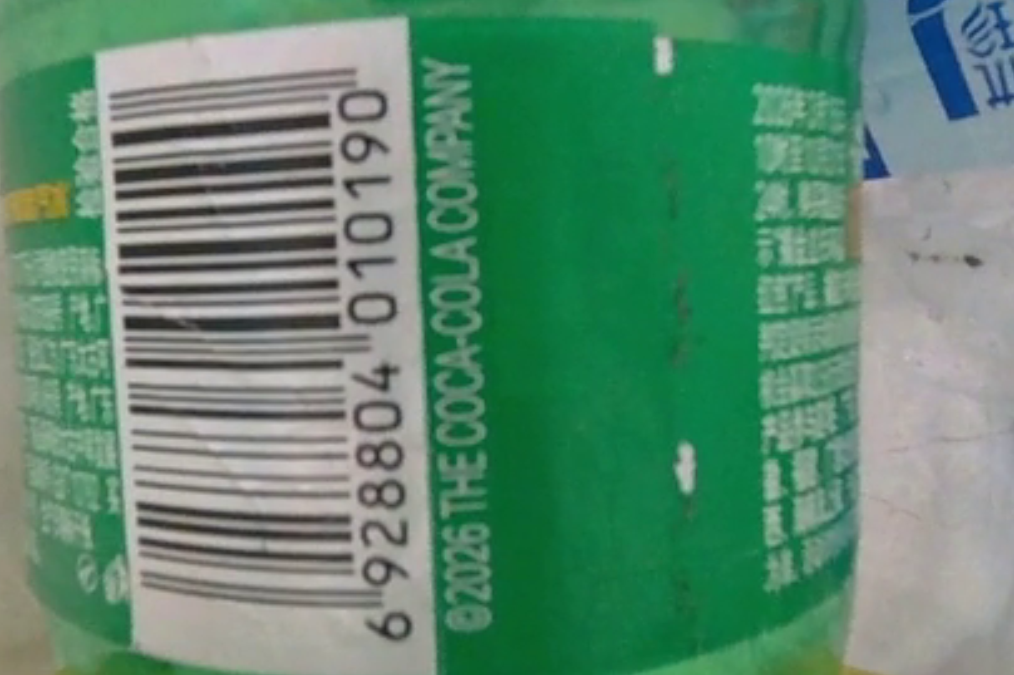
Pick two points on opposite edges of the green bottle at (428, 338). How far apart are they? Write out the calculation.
Physical size ≈ 5.8 cm
Edge pixels: (18, 338), (854, 338)
Size in pixels = 854 − 18 = 836 px
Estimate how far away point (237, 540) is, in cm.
5.8
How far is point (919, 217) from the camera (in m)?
0.095
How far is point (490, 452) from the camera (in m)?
0.055
